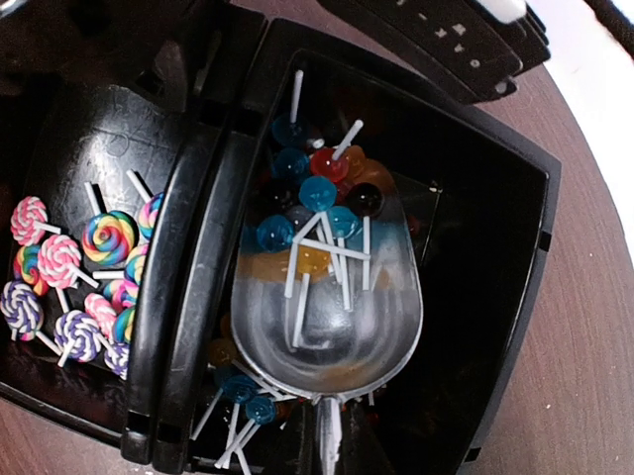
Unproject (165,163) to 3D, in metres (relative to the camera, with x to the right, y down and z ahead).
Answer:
(-0.075, -0.034, 0.146)

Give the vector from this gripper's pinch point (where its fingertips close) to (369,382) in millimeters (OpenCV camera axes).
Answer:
(13, -8, 6)

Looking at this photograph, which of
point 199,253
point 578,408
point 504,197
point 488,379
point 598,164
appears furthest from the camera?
point 598,164

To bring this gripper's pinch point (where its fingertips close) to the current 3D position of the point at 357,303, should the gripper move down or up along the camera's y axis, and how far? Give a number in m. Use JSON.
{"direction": "up", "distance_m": 0.030}

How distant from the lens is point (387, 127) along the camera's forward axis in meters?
0.120

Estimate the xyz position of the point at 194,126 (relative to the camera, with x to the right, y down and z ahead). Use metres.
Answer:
(-0.033, -0.028, 0.080)

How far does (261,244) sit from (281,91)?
2.17 inches

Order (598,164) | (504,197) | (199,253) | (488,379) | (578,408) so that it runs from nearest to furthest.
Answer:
(199,253) → (488,379) → (504,197) → (578,408) → (598,164)

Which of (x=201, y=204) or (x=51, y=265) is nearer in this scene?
(x=201, y=204)

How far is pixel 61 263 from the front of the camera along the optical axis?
129mm

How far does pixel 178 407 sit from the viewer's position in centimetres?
8.0

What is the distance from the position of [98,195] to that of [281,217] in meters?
0.097

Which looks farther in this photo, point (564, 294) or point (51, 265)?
point (564, 294)

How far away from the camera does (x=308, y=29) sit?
0.086 m

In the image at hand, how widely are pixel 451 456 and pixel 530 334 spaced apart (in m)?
0.174

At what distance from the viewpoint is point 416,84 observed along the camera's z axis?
96 mm

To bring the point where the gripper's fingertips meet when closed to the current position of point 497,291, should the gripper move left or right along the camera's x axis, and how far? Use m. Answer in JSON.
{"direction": "right", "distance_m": 0.069}

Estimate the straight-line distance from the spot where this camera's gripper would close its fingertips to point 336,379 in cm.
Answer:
1.2

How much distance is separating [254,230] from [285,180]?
2.2 centimetres

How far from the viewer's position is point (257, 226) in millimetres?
121

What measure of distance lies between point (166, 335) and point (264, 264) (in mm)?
46

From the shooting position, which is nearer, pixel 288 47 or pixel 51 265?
pixel 288 47

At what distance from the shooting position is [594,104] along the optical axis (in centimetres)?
34.9

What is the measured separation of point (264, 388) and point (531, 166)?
0.139 metres

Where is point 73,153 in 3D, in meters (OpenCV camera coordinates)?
(-0.125, -0.041, 0.134)

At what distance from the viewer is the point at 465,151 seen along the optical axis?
121 mm

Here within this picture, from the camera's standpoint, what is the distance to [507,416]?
210 mm
